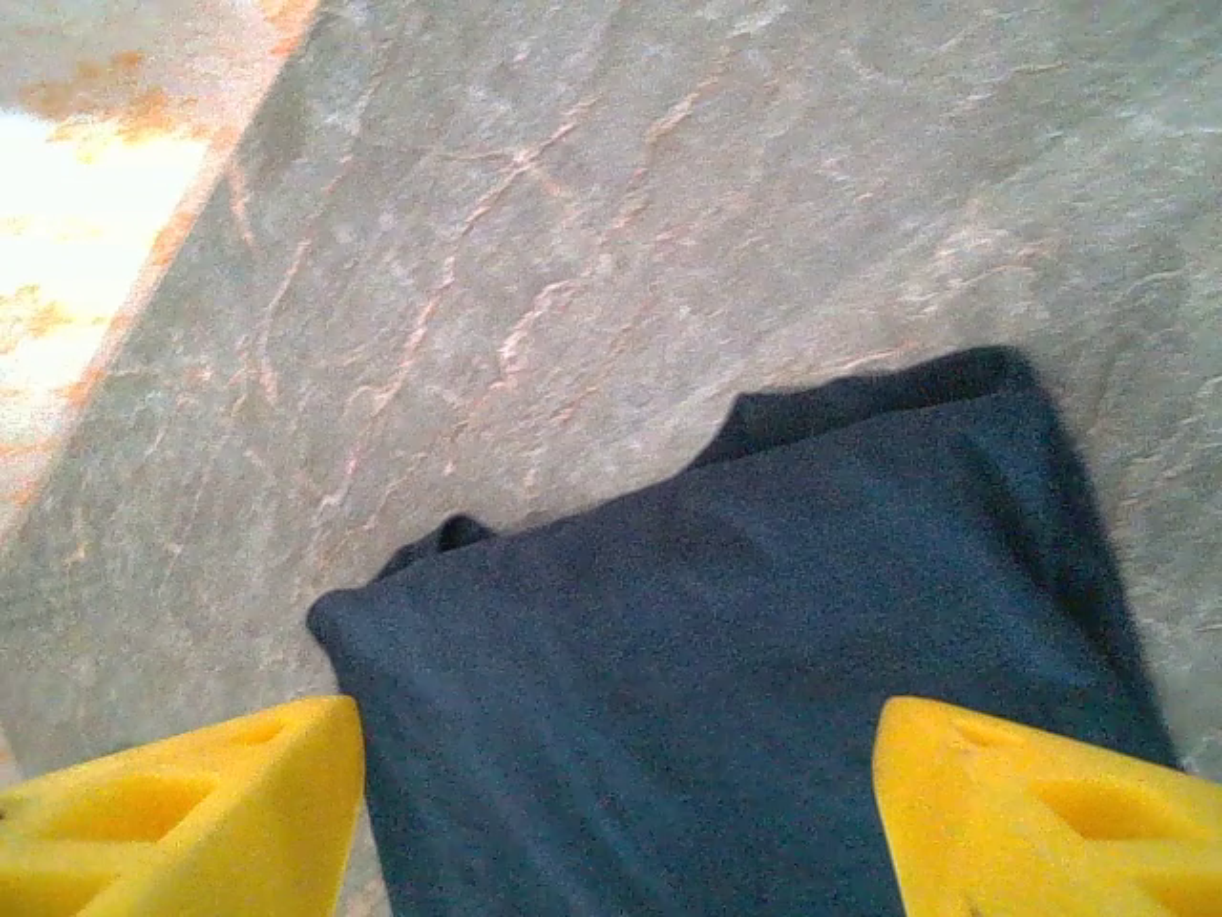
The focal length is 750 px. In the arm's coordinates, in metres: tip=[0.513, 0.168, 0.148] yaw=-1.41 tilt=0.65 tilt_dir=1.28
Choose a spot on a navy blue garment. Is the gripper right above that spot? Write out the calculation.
Navy blue garment: pixel (621, 702)
Going straight down, the gripper lands at: (860, 535)
Offset right in the picture ≈ -0.066 m
Offset up in the picture ≈ -0.061 m
Picture right, in the arm's axes = (cos(yaw), sin(yaw)) = (cos(-1.41), sin(-1.41)) = (0.160, -0.987)
Picture up, in the arm's axes = (-sin(yaw), cos(yaw)) = (0.987, 0.160)
Move = offset right × picture right + offset up × picture up = -0.066 × (0.160, -0.987) + (-0.061) × (0.987, 0.160) = (-0.071, 0.055) m
New position = tip + move = (0.513, 0.168) + (-0.071, 0.055) = (0.442, 0.223) m
Distance to move = √((-0.071)² + 0.055²) = 0.090 m
Lined up (within 0.02 m)? 0.090 ≥ 0.02, so no
